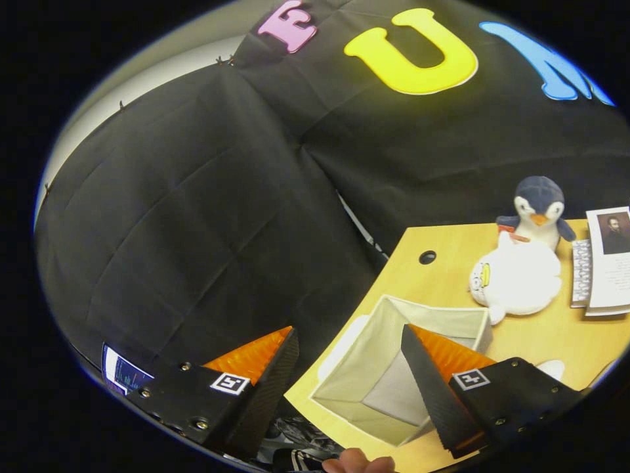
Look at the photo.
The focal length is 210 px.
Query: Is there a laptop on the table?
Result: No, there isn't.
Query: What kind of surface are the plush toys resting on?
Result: A light wooden table
Query: Check whether the distance from the camera to the surface at x=323, y=148 exceeds 2000 millimetres. Answer yes or no.
Result: No.
Query: the spot at x=516, y=279 further from lens than the storage box at x=382, y=375
Answer yes or no.
Result: No.
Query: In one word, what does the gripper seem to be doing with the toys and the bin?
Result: Tidying
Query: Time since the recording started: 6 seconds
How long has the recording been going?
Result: The recording has been going for 6 seconds.
